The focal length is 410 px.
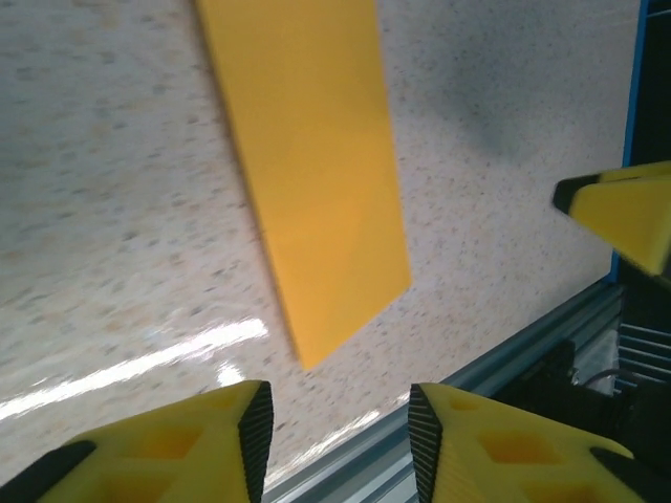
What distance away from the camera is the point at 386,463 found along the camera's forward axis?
0.872 ft

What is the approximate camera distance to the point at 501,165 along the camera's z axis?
313 millimetres

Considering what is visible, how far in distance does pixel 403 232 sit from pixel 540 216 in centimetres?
19.8

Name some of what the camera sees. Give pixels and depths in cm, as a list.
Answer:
- paper (314, 178): 19.5 cm

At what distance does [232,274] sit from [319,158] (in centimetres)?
6.9

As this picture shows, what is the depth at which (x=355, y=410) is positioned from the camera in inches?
9.38

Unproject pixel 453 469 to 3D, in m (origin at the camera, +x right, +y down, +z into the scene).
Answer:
(0.018, 0.033, 0.060)

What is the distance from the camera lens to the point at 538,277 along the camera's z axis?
39.0cm

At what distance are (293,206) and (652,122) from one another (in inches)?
23.21

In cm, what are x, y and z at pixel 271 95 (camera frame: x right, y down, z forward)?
(-2.8, -6.6, 17.4)

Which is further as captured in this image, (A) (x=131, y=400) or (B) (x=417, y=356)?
(B) (x=417, y=356)

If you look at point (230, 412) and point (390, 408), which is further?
point (390, 408)

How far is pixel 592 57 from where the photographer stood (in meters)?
0.408

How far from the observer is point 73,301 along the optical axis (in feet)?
0.444

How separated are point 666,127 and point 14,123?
0.685 metres

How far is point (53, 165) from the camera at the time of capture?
127mm

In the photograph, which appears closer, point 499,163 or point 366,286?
point 366,286

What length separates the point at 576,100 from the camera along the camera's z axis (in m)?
0.393
